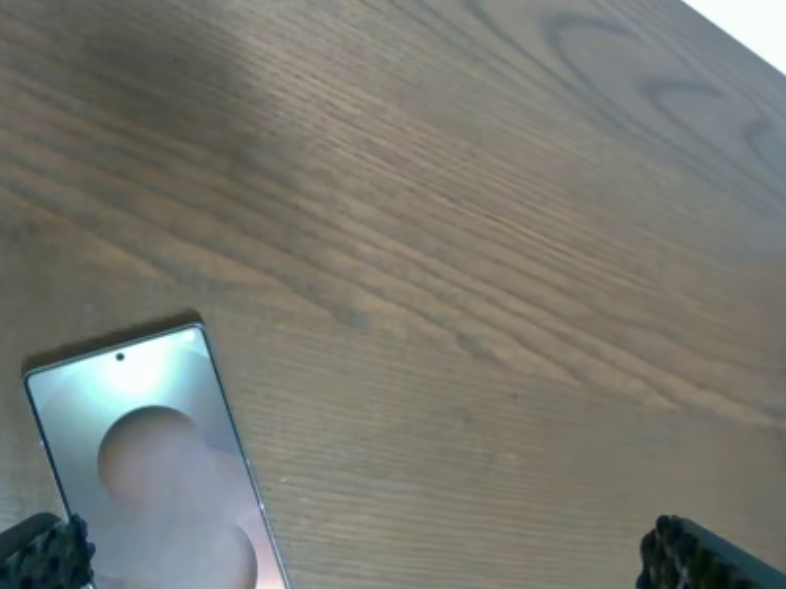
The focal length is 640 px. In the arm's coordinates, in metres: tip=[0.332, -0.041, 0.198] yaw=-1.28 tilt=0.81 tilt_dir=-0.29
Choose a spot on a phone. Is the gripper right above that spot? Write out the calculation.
Phone: pixel (129, 402)
Spot straight below the gripper: (123, 485)
Error right in the picture: about 0.000 m
Error up in the picture: about 0.034 m
Picture right, in the arm's axes = (cos(yaw), sin(yaw)) = (cos(-1.28), sin(-1.28)) = (0.287, -0.958)
Picture up, in the arm's axes = (-sin(yaw), cos(yaw)) = (0.958, 0.287)
Move = error right * picture right + error up * picture up = 0.000 * (0.287, -0.958) + 0.034 * (0.958, 0.287) = (0.033, 0.010) m
Goal = tip + move = (0.332, -0.041) + (0.033, 0.010) = (0.365, -0.031) m
Length of the move = sqrt(0.033^2 + 0.010^2) = 0.034 m
Lined up (within 0.02 m)? 0.034 >= 0.02, so no
